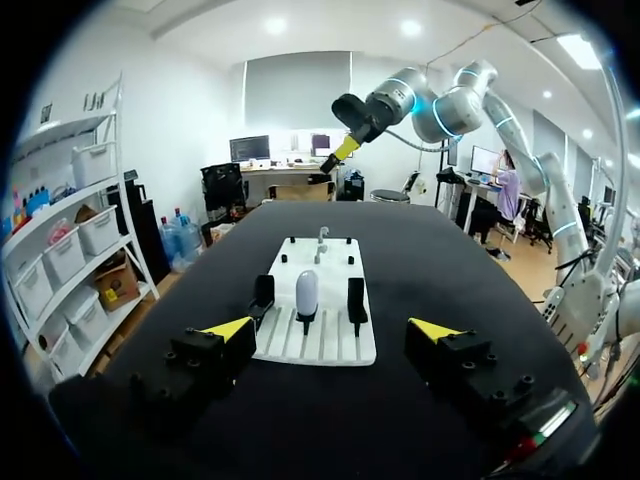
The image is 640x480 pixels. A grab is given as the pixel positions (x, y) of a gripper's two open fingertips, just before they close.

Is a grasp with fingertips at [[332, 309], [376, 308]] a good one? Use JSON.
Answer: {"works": true}

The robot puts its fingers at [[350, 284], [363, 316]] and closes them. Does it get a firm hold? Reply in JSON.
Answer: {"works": false, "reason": "slips"}

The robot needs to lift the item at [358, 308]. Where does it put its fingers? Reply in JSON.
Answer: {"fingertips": [[338, 312], [370, 311]]}

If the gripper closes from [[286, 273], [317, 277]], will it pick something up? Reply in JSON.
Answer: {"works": false, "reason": "misses"}

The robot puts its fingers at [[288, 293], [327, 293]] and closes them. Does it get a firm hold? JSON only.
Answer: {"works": true}

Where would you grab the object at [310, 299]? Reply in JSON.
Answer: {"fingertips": [[281, 307], [334, 294]]}

